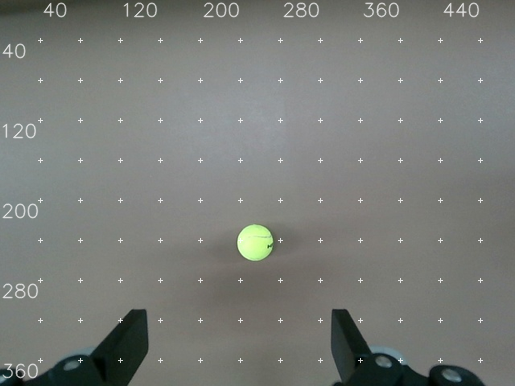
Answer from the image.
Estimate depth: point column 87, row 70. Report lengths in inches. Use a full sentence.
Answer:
The depth of point column 87, row 70 is 22.6 inches.
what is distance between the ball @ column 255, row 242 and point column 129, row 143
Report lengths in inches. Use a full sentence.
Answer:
The ball @ column 255, row 242 and point column 129, row 143 sit about 11.8 inches from each other.
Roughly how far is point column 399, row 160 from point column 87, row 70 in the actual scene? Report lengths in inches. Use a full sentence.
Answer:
Point column 399, row 160 and point column 87, row 70 sit about 24.0 inches from each other.
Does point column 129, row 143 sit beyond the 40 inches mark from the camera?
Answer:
No.
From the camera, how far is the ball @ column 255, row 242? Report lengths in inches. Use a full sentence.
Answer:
Relative to the camera, the ball @ column 255, row 242 sits at a depth of 21.8 inches.
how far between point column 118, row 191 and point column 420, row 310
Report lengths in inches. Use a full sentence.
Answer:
Going straight from point column 118, row 191 to point column 420, row 310 covers 25.4 inches.
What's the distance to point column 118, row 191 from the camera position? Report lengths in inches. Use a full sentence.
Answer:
From where the picture was taken, point column 118, row 191 is about 23.4 inches away.
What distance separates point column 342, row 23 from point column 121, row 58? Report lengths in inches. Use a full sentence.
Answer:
Going straight from point column 342, row 23 to point column 121, row 58 covers 16.3 inches.
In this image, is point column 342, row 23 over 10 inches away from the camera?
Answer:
Yes.
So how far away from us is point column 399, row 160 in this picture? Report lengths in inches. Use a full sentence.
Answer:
Relative to the camera, point column 399, row 160 sits at a depth of 23.5 inches.
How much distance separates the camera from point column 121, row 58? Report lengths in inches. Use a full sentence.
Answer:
Point column 121, row 58 is at a depth of 22.5 inches.
